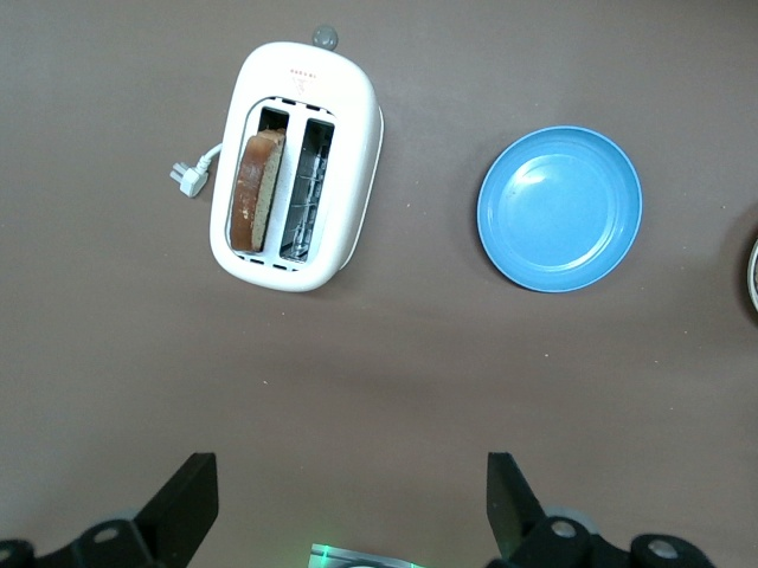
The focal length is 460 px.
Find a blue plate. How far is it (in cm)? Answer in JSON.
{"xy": [559, 213], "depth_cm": 56.2}
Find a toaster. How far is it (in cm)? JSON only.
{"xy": [301, 89], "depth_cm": 39.6}
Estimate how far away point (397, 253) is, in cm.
58.5
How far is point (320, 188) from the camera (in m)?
0.457
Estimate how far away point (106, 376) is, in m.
0.625
